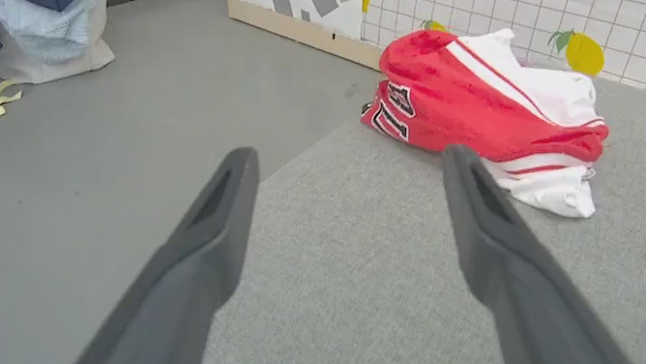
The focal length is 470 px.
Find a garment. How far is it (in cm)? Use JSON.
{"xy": [459, 97], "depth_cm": 37.2}
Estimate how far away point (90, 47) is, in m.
1.25
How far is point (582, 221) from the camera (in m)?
0.32
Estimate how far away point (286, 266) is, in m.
0.30
